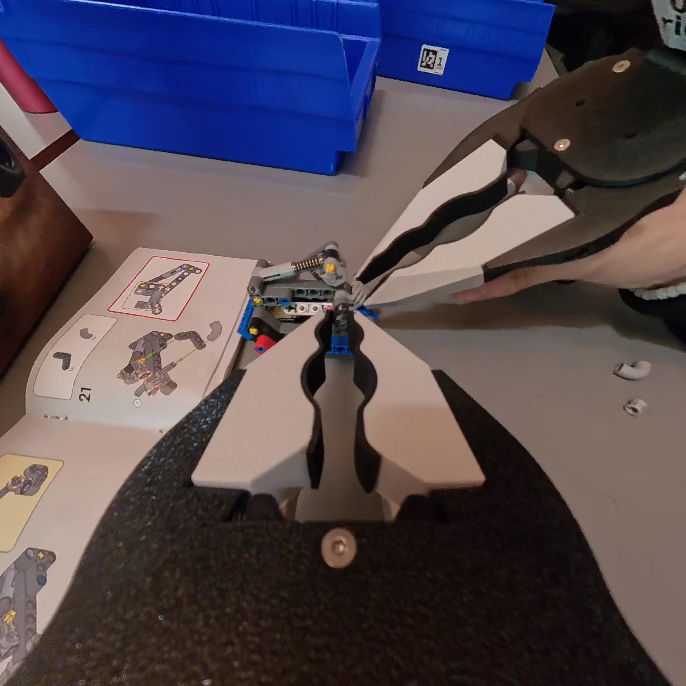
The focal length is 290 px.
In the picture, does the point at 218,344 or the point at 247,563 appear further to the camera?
the point at 218,344

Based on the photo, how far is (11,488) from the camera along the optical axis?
13.5cm

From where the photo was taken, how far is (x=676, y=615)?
0.427 ft

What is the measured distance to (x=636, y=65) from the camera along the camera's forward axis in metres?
0.128

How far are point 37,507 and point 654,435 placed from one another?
0.323 metres

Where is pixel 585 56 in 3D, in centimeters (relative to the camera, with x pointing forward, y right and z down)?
(66.8, 54.5, -64.5)

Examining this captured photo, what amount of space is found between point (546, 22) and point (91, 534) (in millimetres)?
677

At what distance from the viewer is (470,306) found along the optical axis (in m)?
0.216

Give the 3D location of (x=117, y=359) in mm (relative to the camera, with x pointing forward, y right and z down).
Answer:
(167, -128, 9)

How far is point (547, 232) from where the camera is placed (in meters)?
0.128

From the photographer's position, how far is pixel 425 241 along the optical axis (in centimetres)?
17.0

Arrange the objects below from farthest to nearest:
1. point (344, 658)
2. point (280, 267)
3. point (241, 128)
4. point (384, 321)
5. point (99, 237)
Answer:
1. point (241, 128)
2. point (99, 237)
3. point (384, 321)
4. point (280, 267)
5. point (344, 658)

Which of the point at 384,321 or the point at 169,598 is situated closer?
the point at 169,598

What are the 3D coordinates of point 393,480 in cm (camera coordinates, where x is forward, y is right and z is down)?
(6.8, 1.2, 3.2)

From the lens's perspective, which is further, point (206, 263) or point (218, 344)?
point (206, 263)

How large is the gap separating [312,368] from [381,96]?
441 mm

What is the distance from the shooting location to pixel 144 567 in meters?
0.050

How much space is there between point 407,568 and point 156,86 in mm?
358

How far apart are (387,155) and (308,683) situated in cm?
37.5

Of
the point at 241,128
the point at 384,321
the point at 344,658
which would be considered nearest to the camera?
the point at 344,658

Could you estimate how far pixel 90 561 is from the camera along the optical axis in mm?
51

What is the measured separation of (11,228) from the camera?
16.9cm

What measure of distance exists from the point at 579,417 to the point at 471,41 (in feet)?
1.761
